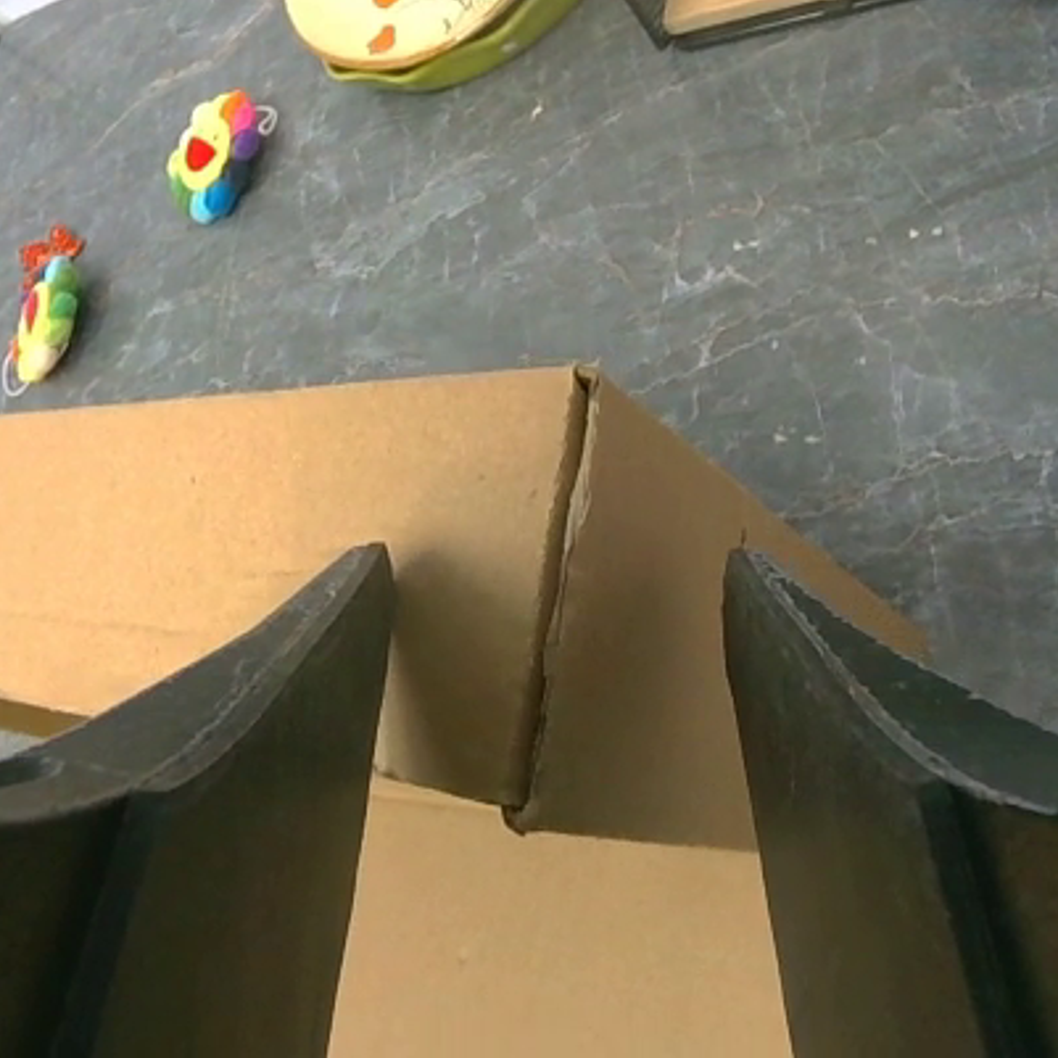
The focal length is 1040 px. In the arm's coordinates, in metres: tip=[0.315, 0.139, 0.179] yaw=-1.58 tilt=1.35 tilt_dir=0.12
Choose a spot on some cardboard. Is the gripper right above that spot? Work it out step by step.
Cardboard: pixel (11, 571)
Spot straight below the gripper: (559, 571)
Gap right in the image ≈ -0.117 m
Gap up in the image ≈ 0.018 m
Image right, in the arm's axes = (cos(yaw), sin(yaw)) = (cos(-1.58), sin(-1.58)) = (-0.009, -1.000)
Image up, in the arm's axes = (-sin(yaw), cos(yaw)) = (1.000, -0.009)
Move = gap right × image right + gap up × image up = -0.117 × (-0.009, -1.000) + 0.018 × (1.000, -0.009) = (0.019, 0.117) m
Target = tip + move = (0.315, 0.139) + (0.019, 0.117) = (0.334, 0.256) m
Length of the move = √(0.019² + 0.117²) = 0.119 m
Lined up (within 0.02 m)? 0.119 ≥ 0.02, so no
